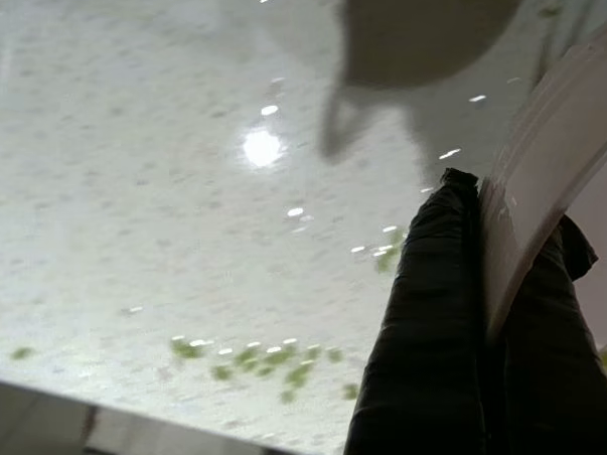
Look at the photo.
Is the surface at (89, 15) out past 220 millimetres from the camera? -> Yes.
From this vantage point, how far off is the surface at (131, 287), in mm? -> 335 millimetres.
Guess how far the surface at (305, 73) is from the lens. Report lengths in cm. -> 29.8 centimetres.
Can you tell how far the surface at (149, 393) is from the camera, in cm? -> 35.4 centimetres.
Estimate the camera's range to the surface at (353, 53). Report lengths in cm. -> 29.4 centimetres.
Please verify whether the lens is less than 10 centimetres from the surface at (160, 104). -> No.
